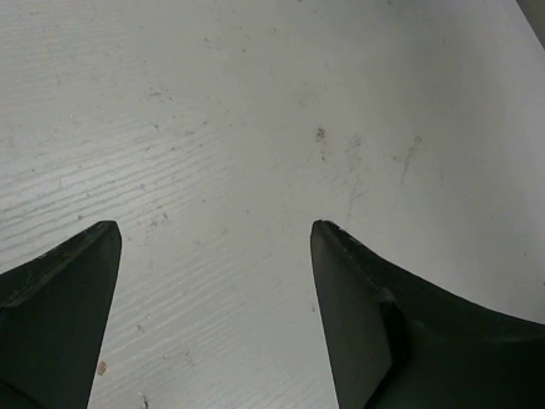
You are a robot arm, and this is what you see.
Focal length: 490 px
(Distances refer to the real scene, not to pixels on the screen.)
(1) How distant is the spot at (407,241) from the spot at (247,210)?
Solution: 5.1 inches
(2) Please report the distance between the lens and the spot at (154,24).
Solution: 11.0 inches
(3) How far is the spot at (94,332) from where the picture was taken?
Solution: 4.8 inches
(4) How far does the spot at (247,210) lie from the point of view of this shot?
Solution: 11.1 inches
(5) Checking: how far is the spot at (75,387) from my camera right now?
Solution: 4.2 inches
